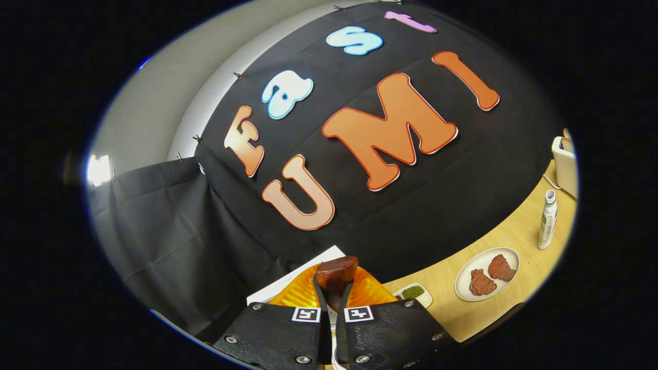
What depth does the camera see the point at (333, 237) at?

Around 65.6cm.

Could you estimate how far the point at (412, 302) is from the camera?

Around 5.9cm.

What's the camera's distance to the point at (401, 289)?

Around 45.0cm.

